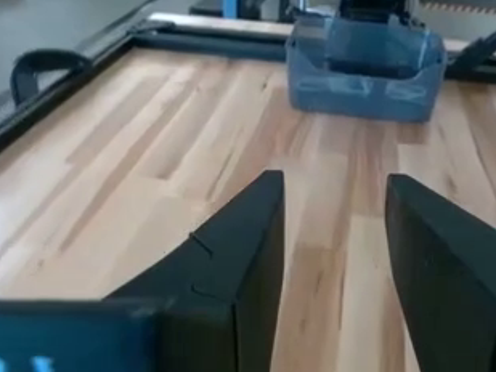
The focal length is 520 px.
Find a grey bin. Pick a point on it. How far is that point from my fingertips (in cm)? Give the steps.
Where the fingertips would meet: at (345, 201), depth ~ 11.0 cm
Grey bin: at (352, 88), depth ~ 64.1 cm
Ahead = object depth - fingertip depth = 64.1 - 11.0 = 53.1 cm
Right of the fingertips ~ 5.7 cm
Down from the fingertips ~ -4.6 cm
Distance = sqrt(ahead**2 + right**2 + down**2) = sqrt(53.1**2 + 5.7**2 + (-4.6)**2) = 53.6 cm
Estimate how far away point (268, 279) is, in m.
0.08
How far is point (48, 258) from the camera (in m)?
0.41
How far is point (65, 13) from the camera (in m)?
3.81
